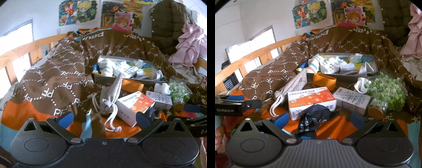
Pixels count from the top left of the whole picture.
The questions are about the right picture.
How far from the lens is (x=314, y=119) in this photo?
22.5cm

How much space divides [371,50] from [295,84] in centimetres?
50.7

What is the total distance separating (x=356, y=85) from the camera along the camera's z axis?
0.245 meters

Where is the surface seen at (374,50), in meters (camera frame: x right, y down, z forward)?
(0.321, -0.233, 0.464)

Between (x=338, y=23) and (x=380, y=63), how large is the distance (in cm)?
59.8

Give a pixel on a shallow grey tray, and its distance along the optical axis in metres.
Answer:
[375, 62], 0.400 metres

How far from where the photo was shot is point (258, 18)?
3.977 feet

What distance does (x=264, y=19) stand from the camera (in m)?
1.203

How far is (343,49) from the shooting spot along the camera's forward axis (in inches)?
23.08

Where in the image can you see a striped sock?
[314,64]

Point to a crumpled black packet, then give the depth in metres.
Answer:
(313,118), 0.224 metres

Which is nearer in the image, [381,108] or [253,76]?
[381,108]

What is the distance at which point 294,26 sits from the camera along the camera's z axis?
1.156 metres

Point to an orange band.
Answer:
(325, 80)

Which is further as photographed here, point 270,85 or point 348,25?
point 348,25

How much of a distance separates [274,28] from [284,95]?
1600 mm

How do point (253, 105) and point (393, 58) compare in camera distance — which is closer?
point (253, 105)

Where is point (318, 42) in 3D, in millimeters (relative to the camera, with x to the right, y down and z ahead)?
(-13, -366, 676)

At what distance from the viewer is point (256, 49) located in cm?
168.8

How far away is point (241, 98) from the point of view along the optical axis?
0.204m

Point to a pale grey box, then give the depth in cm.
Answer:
(352, 101), 25.7 cm

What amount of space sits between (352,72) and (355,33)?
44.1 cm
